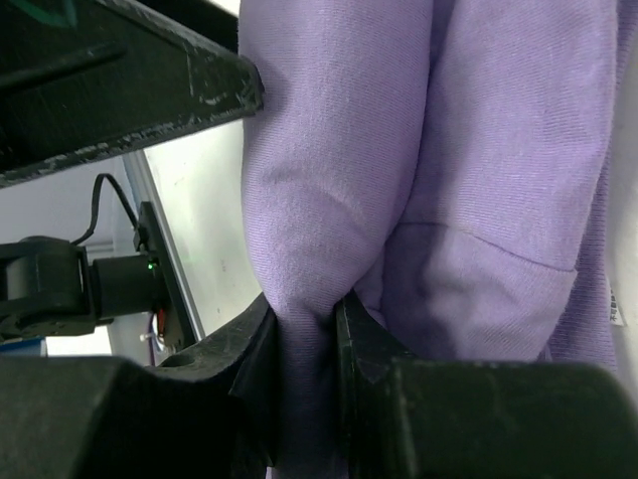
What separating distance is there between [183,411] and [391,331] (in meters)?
0.107

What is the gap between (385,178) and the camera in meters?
0.114

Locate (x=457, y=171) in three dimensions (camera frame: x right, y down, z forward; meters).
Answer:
(0.040, -0.019, 0.112)

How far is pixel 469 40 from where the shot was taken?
0.107 metres

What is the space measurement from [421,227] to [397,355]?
0.054m

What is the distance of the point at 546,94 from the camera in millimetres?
92

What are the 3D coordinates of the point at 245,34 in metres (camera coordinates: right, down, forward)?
(-0.022, -0.060, 0.115)

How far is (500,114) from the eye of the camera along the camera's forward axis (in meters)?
0.102

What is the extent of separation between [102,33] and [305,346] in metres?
0.094

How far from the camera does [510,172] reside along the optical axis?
0.324ft

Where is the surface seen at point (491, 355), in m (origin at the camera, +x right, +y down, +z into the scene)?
(0.046, 0.031, 0.103)

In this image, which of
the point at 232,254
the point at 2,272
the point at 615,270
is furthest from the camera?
the point at 2,272

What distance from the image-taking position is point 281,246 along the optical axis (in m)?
0.110

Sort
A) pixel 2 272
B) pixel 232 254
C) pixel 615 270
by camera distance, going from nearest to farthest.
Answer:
pixel 615 270 < pixel 232 254 < pixel 2 272

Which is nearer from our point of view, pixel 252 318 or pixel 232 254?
pixel 252 318

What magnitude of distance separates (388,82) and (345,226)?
4.1 centimetres

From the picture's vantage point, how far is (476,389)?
0.105ft

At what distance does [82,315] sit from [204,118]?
33.9cm

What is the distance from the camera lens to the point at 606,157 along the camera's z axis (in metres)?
0.093

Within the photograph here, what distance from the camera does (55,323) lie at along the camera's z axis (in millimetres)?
350

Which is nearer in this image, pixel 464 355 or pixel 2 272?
pixel 464 355
